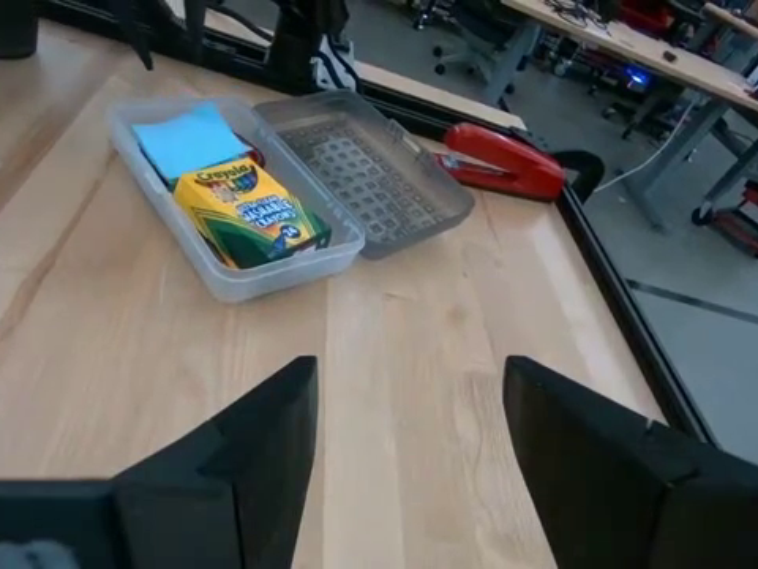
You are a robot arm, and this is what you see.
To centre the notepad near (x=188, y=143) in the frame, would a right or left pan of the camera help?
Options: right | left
left
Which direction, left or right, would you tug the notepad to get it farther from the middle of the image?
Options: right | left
left
